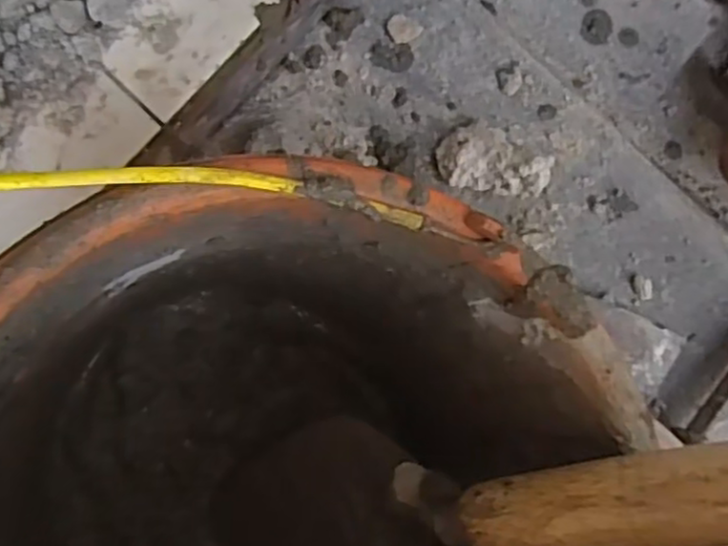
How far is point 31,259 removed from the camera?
0.21 meters

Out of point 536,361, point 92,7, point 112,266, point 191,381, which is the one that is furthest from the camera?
point 191,381

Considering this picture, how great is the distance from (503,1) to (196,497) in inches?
14.61

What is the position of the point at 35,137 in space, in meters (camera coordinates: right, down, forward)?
(-0.175, -0.072, 0.349)

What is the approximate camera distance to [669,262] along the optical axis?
1.572 feet

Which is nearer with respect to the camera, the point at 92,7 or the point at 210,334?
the point at 92,7

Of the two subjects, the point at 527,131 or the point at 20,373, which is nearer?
the point at 20,373

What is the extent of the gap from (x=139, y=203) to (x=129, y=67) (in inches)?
6.75

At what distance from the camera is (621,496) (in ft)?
0.85

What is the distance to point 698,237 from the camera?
1.585 ft

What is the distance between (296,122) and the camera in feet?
1.45

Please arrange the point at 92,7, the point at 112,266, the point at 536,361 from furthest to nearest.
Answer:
the point at 92,7 → the point at 536,361 → the point at 112,266

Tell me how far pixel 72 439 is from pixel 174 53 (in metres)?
0.22

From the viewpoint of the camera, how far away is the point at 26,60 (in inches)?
13.61

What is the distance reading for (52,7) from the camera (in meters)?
0.34

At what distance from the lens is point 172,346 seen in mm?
387

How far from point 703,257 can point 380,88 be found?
23.1 centimetres

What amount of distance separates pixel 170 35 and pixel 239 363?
0.19 metres

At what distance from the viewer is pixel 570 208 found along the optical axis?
1.539 feet

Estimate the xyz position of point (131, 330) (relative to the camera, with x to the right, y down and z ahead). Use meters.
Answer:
(-0.132, 0.033, 0.382)

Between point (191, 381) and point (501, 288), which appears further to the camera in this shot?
point (191, 381)

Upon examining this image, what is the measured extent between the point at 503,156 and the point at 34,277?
11.93 inches

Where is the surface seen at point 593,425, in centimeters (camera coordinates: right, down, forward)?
(8.6, 5.8, 29.0)
